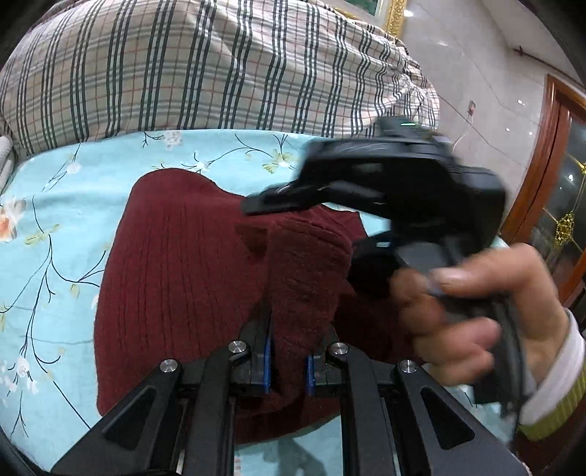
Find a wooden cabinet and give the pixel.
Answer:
(557, 183)

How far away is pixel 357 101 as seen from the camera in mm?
471

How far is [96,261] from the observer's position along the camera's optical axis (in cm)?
17.2

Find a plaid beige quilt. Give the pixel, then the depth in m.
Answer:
(201, 66), 0.280 m

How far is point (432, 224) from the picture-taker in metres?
0.115

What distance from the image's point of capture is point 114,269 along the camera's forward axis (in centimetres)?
12.1

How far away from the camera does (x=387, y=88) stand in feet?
1.591

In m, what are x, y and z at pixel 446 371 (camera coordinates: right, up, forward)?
(0.083, -0.066, 0.082)

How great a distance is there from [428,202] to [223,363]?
123 millimetres

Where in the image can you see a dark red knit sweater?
(176, 256)

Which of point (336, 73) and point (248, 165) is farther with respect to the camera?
point (336, 73)

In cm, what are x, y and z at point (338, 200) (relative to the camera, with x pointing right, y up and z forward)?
(2.9, 2.6, 12.7)

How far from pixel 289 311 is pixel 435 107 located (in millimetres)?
917

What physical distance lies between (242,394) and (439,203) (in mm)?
128

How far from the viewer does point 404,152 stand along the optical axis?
93mm

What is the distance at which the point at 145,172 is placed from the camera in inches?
11.00

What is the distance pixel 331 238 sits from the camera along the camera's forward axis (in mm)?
85

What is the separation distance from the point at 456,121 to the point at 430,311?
4.606ft

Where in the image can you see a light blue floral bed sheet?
[55,205]

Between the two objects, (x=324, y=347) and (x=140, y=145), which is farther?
(x=140, y=145)

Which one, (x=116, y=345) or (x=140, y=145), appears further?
(x=140, y=145)
